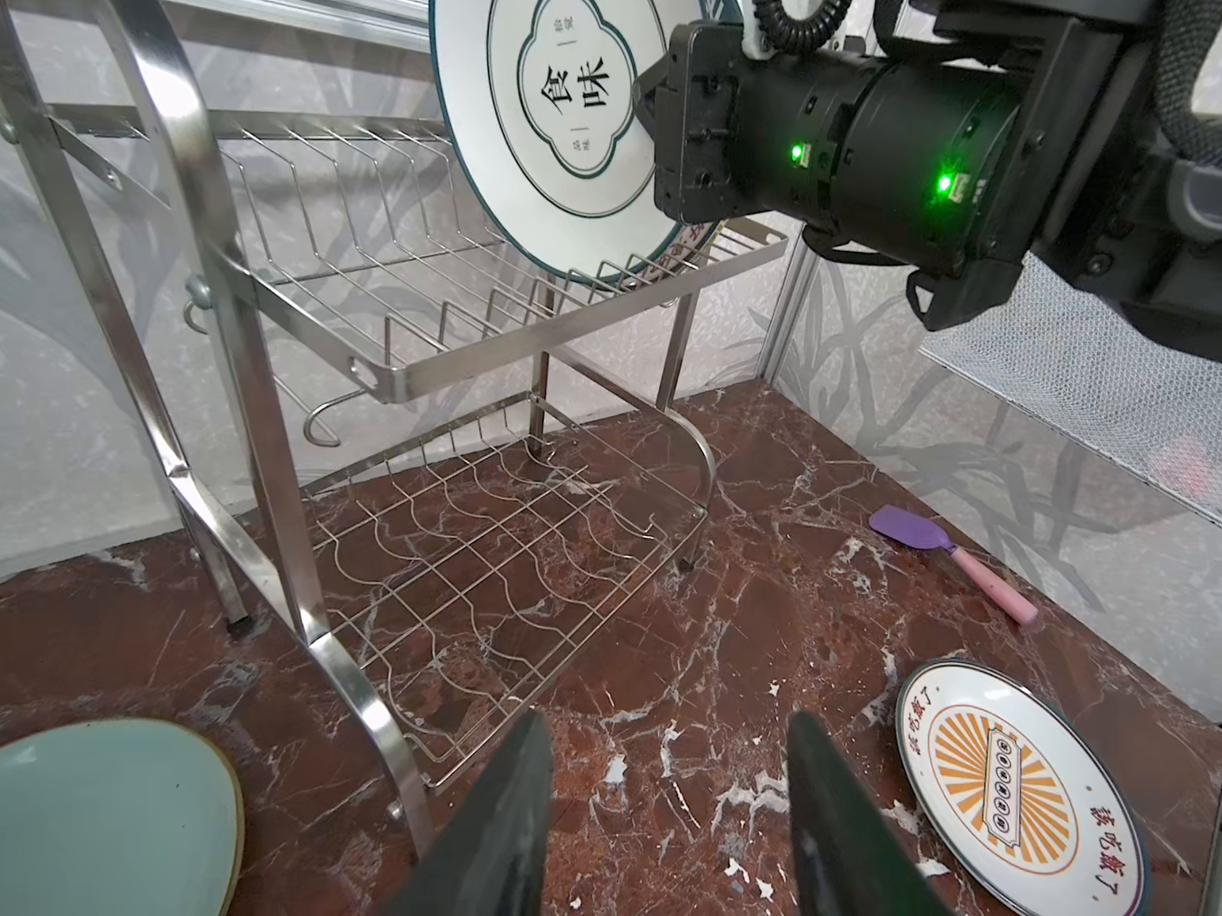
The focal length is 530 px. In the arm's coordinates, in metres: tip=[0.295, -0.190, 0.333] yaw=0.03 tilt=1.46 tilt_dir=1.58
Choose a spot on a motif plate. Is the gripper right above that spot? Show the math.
Motif plate: at (546, 133)
Going straight down, the gripper lands: below the image
Error right in the image ~ -0.090 m
Error up in the image ~ 0.331 m
Image right, in the arm's axes = (cos(yaw), sin(yaw)) = (cos(0.03), sin(0.03)) = (1.000, 0.030)
Image up, in the arm's axes = (-sin(yaw), cos(yaw)) = (-0.030, 1.000)
Move = error right * image right + error up * image up = -0.090 * (1.000, 0.030) + 0.331 * (-0.030, 1.000) = (-0.100, 0.328) m
New position = tip + move = (0.295, -0.190) + (-0.100, 0.328) = (0.195, 0.138) m
Distance to move = sqrt((-0.100)**2 + 0.328**2) = 0.343 m
Lined up (within 0.02 m)? 0.343 >= 0.02, so no
